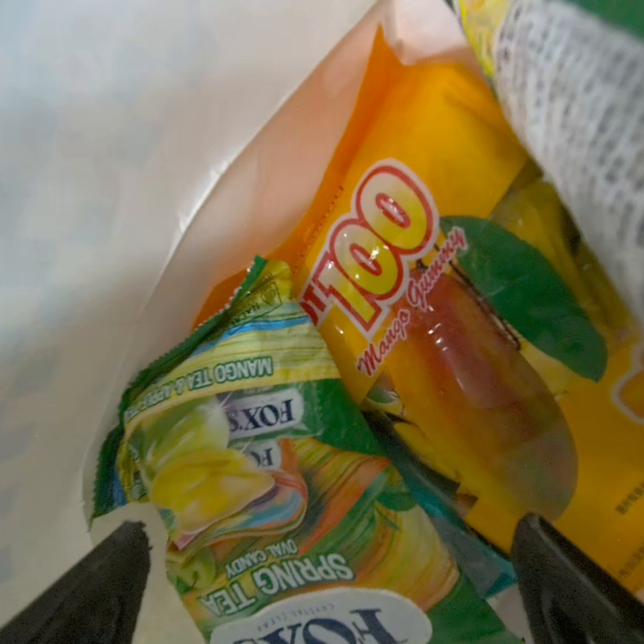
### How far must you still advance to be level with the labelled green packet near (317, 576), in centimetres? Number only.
2.2

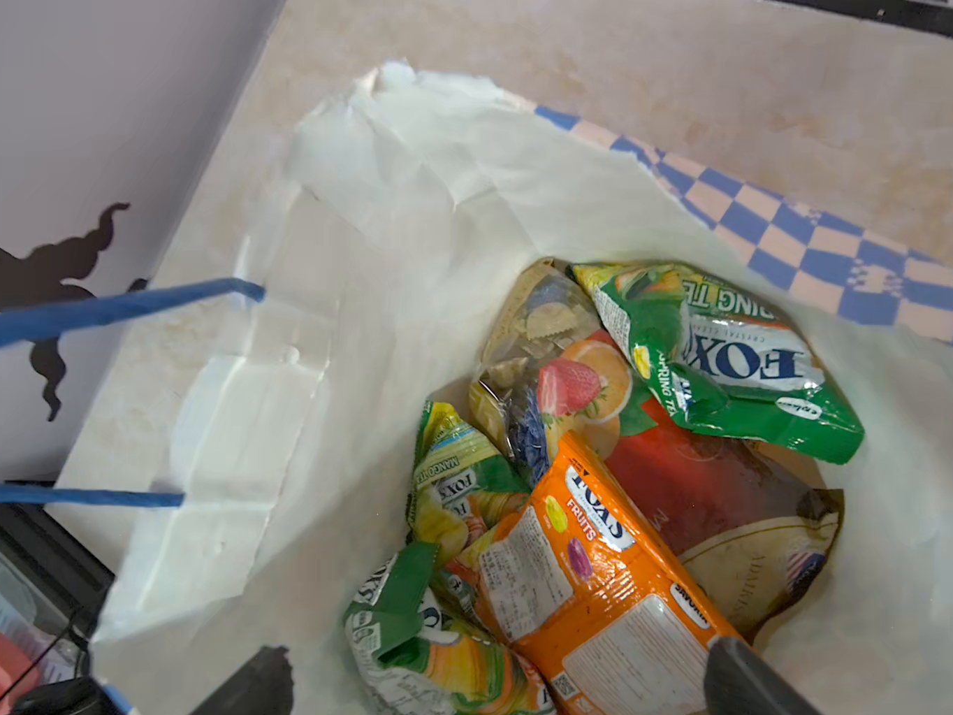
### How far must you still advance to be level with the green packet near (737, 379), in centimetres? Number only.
15.4

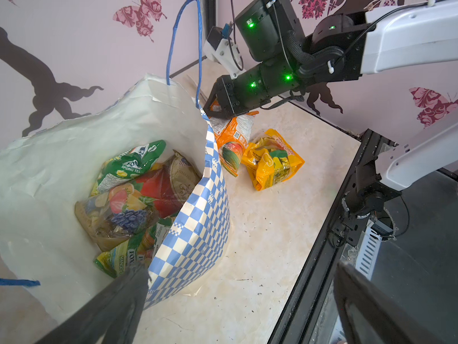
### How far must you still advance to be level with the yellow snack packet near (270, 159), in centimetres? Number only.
36.3

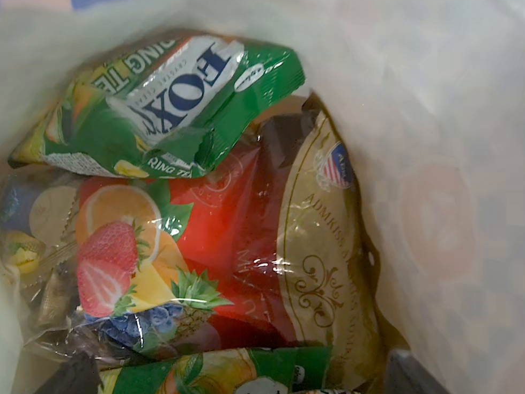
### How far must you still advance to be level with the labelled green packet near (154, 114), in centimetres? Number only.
11.1

